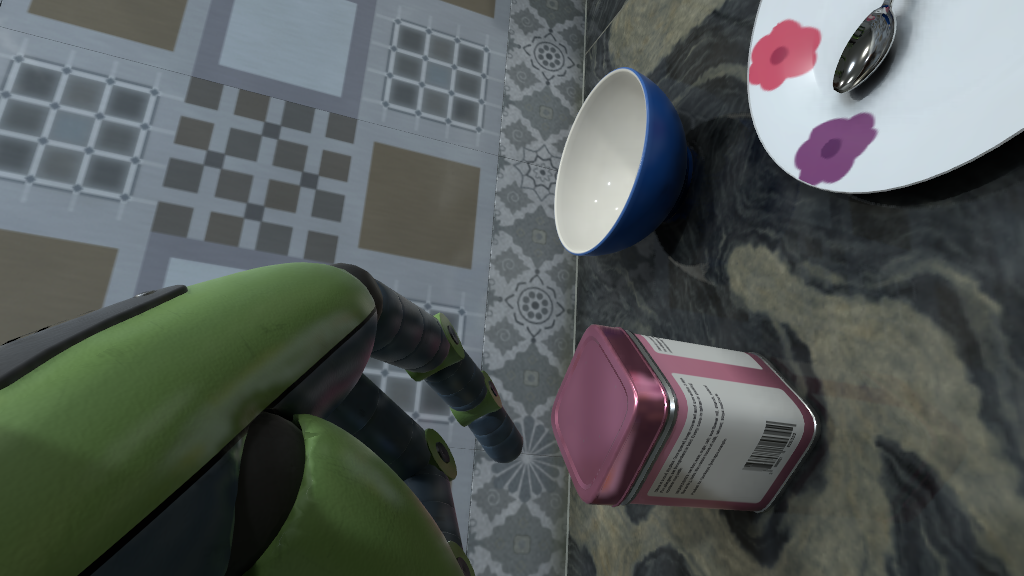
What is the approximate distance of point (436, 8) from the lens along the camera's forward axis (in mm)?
669

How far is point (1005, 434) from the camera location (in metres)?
0.249

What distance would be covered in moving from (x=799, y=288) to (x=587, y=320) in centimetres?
26.4

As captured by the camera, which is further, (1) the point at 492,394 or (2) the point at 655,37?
(2) the point at 655,37

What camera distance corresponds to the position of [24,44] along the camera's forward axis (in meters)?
0.507

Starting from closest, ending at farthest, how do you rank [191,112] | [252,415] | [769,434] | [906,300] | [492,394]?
[252,415] < [492,394] < [906,300] < [769,434] < [191,112]

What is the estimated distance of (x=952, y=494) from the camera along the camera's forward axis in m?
0.264

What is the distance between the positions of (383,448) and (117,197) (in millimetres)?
465

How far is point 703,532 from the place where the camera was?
1.320 ft

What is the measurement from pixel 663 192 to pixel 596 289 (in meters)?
0.175

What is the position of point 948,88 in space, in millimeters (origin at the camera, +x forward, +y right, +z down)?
(294, 208, -95)

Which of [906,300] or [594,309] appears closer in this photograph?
[906,300]

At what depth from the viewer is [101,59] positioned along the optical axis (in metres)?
0.526

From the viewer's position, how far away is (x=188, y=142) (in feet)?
1.757

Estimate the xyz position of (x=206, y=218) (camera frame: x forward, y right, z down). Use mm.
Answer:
(525, -259, -59)

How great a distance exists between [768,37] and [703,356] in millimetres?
215

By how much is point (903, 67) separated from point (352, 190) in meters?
0.438

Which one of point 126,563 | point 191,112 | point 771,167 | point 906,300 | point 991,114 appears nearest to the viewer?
point 126,563

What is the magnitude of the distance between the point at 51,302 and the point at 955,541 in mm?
581

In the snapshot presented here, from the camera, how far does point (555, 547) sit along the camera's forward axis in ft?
1.845

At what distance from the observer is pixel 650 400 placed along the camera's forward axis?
295 millimetres

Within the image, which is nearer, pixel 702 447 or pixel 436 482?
pixel 436 482

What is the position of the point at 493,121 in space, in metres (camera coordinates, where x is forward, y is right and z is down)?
(0.659, -0.020, -0.178)
